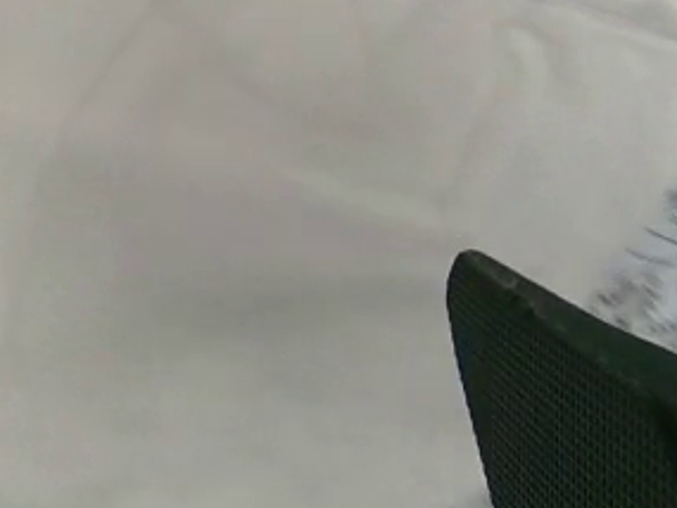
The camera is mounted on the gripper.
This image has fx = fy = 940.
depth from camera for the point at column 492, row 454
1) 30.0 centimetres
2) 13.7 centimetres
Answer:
2) 13.7 centimetres
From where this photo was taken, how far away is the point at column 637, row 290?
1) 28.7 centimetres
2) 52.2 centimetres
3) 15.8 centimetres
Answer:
1) 28.7 centimetres
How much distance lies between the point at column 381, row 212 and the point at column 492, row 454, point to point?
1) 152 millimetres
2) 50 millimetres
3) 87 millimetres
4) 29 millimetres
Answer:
1) 152 millimetres
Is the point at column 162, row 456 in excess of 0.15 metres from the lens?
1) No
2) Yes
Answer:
2) Yes
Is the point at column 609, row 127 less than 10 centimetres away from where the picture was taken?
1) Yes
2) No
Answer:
2) No
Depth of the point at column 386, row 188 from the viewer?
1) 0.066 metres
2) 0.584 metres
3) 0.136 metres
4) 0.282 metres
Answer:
4) 0.282 metres
